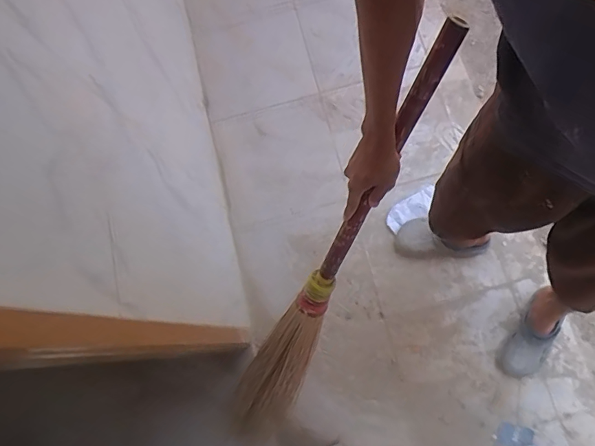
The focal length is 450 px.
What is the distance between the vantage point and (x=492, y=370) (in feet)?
4.253

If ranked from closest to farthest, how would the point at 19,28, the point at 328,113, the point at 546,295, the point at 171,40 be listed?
the point at 19,28 → the point at 546,295 → the point at 171,40 → the point at 328,113

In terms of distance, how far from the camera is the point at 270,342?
1.040 meters

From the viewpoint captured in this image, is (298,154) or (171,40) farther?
(298,154)

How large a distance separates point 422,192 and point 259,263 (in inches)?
22.29

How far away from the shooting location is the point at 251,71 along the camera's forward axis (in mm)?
1641

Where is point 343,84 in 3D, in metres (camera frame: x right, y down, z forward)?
(0.168, -0.494, 1.593)

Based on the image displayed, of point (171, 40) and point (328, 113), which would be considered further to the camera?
point (328, 113)

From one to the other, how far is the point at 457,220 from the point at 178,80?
94.1 cm

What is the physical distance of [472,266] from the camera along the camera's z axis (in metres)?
1.381

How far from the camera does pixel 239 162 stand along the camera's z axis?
152.6 centimetres

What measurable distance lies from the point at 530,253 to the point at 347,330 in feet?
2.052

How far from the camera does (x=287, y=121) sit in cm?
161.1

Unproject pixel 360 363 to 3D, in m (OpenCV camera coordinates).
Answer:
(0.194, 0.430, 1.352)

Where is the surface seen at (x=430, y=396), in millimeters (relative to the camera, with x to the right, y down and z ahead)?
(403, 521, 1309)

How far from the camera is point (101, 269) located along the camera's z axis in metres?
0.698

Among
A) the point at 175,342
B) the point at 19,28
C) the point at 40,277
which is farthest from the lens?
the point at 175,342

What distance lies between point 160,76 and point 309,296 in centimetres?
74.7

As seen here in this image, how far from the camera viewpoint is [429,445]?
1283 mm

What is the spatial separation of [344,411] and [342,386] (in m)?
0.071

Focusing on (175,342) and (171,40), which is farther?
(171,40)

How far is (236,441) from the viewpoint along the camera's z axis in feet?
3.729

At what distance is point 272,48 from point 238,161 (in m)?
0.499
